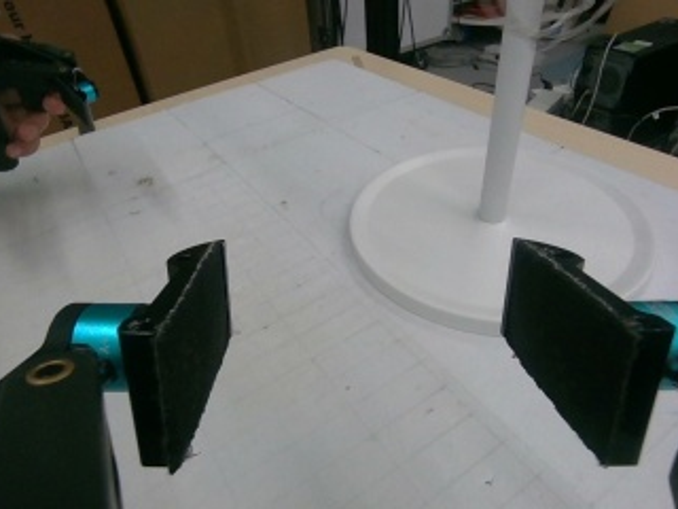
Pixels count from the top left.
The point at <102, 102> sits 169cm from the camera.
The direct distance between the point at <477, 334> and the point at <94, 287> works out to 27cm.
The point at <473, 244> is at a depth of 32cm.
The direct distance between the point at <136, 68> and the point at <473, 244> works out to 178cm.
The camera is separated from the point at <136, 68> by 171cm.
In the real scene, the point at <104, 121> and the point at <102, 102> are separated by 126cm, point to point.
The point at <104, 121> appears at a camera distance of 63cm.
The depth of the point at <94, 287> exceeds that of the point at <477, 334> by 6cm.
